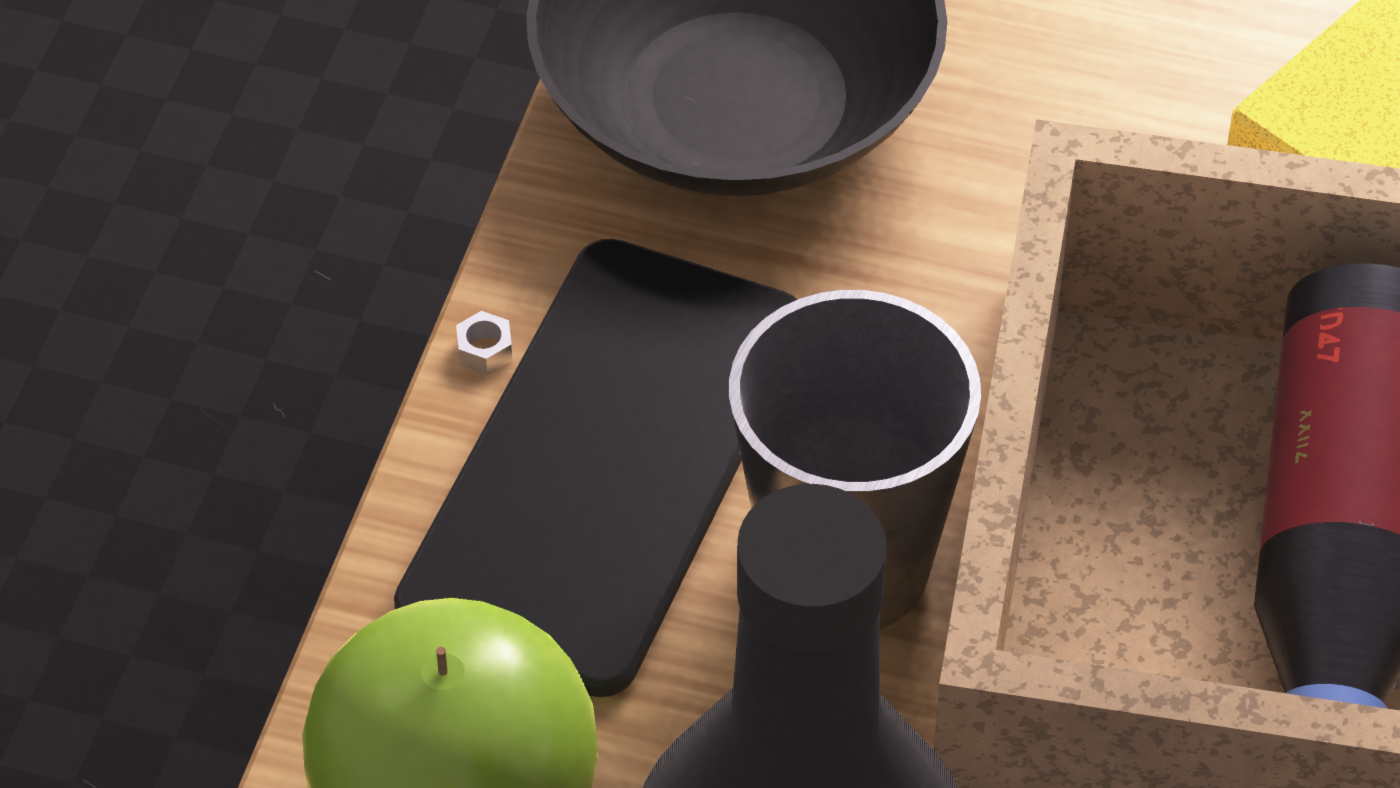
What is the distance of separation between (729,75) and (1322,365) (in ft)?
0.792

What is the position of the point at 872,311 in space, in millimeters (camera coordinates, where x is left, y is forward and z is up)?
(-49, 1102, 23)

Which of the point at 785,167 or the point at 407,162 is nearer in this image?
the point at 785,167

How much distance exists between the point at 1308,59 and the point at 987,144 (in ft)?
0.344

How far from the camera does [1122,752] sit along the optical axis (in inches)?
41.20

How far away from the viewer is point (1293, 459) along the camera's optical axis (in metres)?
1.102

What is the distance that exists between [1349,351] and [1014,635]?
12.6cm

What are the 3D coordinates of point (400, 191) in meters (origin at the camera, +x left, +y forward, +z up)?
(0.171, 2.243, 0.116)

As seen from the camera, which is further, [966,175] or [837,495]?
[966,175]

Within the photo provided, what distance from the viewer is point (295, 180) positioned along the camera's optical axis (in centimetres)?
224.8

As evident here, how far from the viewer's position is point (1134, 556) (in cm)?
114.8

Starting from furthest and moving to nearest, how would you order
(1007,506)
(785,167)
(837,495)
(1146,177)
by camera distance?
(785,167)
(1146,177)
(1007,506)
(837,495)

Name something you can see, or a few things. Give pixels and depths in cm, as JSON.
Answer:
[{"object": "cup", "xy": [861, 417], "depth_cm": 113.4}, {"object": "bowl", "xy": [737, 83], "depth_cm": 125.7}]

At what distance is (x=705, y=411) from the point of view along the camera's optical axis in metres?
1.173

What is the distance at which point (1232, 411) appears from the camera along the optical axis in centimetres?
117.9

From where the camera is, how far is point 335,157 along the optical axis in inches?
88.92

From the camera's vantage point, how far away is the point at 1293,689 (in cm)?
107.4

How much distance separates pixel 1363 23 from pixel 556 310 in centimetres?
26.9
